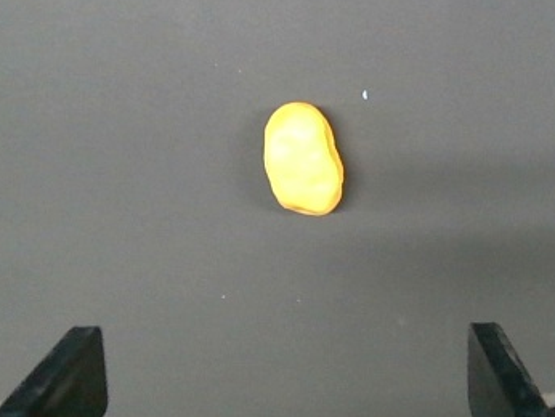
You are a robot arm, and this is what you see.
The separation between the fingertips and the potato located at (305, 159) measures 12.6 inches.
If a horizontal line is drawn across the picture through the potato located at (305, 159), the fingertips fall below it.
